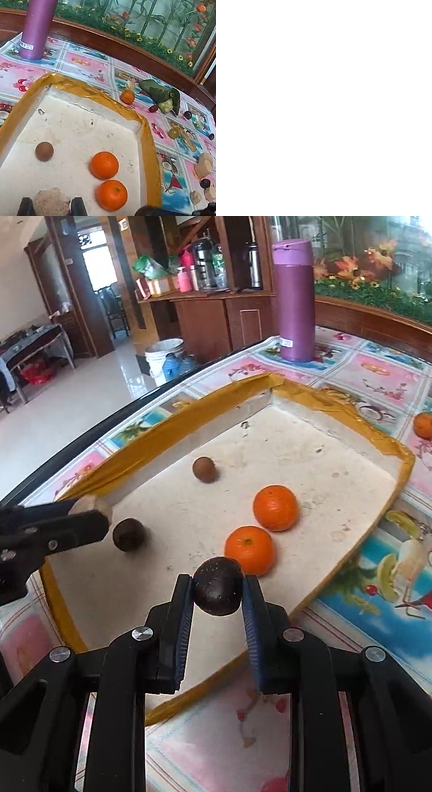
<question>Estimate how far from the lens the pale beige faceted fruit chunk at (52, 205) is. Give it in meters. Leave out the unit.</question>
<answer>0.097</answer>
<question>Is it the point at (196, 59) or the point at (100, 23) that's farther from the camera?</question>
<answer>point at (196, 59)</answer>
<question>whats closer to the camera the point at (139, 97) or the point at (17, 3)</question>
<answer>point at (139, 97)</answer>
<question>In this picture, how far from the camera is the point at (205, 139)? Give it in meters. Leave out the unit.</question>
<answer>0.546</answer>
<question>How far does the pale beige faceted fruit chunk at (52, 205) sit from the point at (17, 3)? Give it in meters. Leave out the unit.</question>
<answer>1.366</answer>
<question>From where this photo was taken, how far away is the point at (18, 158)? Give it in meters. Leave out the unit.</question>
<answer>0.190</answer>
